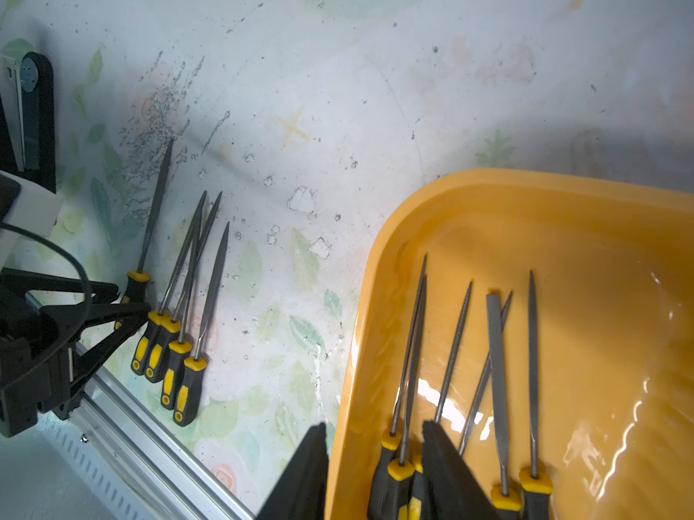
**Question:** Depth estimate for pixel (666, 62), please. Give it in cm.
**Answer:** 14.0 cm

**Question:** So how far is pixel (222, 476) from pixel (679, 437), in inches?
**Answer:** 13.0 in

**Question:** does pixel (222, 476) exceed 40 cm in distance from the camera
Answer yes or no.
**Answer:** no

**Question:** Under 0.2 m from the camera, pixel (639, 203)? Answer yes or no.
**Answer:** yes

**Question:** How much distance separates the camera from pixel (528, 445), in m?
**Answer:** 0.170 m

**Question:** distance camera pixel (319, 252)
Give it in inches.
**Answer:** 8.7 in

